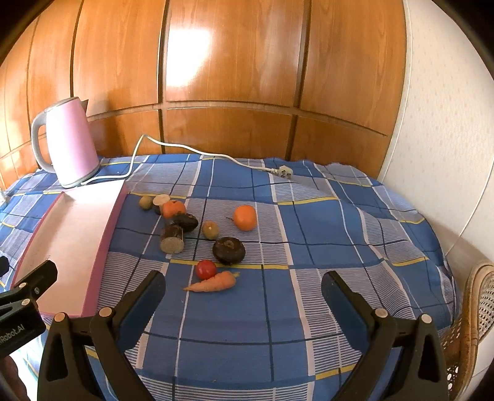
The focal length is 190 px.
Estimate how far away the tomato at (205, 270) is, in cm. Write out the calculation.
Physical span ≈ 2.4 cm
Edges: (201, 260), (209, 278)
Span in pixels = √((209 − 201)² + (278 − 260)²) = 20 px
Depth = focal length × physical span / span in pixels = 190 × 2.4 / 20 = 22.8 cm
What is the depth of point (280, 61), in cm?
37.3
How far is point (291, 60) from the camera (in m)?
0.369
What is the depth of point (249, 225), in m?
0.289
